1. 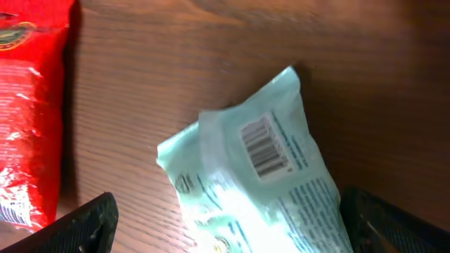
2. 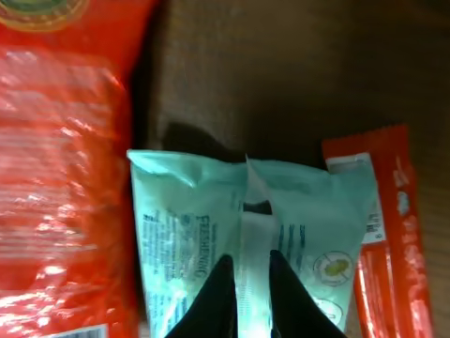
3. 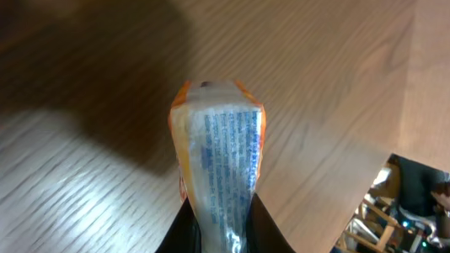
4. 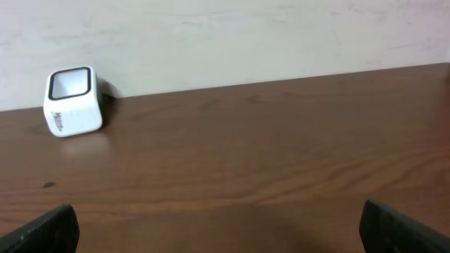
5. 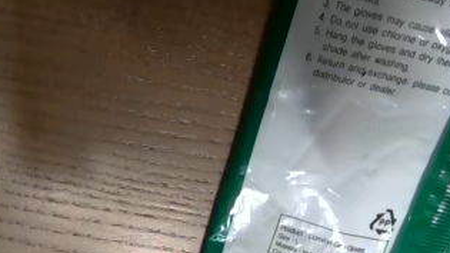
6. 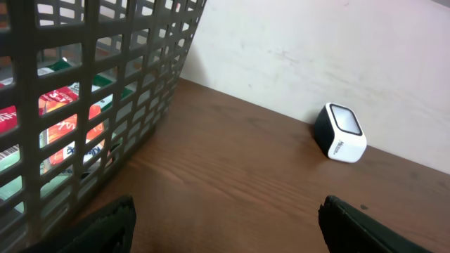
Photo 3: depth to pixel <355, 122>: 12.7 in
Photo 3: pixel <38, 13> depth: 3.3 in
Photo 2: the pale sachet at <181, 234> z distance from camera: 3.9 in
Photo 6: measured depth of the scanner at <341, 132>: 19.3 in
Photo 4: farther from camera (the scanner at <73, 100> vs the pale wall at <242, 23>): the pale wall
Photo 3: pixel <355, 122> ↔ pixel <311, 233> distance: 5.7 in
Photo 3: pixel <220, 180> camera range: 3.0 in
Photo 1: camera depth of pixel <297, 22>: 4.4 in
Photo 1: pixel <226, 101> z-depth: 4.9 in
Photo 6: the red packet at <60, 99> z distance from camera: 11.1 in
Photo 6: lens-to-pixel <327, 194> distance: 15.8 in
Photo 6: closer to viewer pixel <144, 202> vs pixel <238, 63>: pixel <144, 202>
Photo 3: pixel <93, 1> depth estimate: 3.7 in
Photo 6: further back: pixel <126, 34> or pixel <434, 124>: pixel <434, 124>
